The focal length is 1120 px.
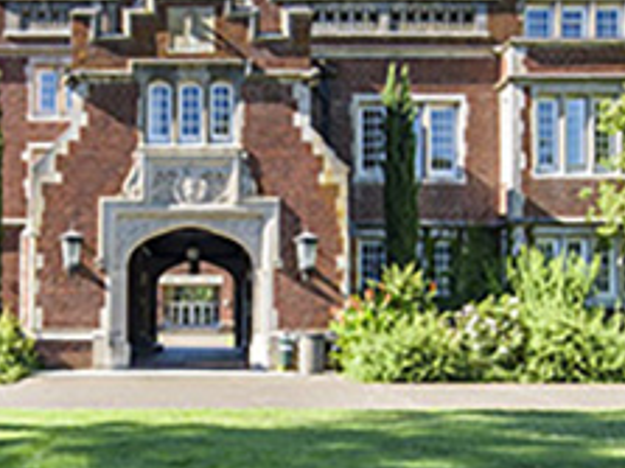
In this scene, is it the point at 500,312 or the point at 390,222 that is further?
the point at 390,222

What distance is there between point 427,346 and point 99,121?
912 cm

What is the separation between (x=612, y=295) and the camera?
28.8m

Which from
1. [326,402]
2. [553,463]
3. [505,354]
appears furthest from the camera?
[505,354]

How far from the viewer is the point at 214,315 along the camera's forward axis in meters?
59.1

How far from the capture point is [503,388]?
1945 cm

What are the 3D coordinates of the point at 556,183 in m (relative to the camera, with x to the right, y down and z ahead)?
(6.06, -1.27, 28.91)

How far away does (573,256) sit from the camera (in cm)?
2597

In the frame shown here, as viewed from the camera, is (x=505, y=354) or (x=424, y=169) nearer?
(x=505, y=354)

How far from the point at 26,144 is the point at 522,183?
12.7m

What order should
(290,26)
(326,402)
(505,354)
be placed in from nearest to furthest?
(326,402)
(505,354)
(290,26)

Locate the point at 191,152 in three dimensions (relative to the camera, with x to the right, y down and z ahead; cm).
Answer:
(-270, -182, 2478)

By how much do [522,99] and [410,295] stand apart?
26.8ft

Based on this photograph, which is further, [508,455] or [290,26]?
[290,26]

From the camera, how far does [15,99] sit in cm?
2858

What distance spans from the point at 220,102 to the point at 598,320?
9.33 m

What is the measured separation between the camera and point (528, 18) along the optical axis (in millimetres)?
30069

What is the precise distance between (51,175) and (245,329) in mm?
7994

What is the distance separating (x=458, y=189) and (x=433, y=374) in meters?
9.45

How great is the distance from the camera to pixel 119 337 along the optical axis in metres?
24.1

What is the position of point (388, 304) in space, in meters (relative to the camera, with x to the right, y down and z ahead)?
(1.49, 1.41, 22.87)

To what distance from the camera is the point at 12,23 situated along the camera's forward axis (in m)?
28.8

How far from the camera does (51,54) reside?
28770mm
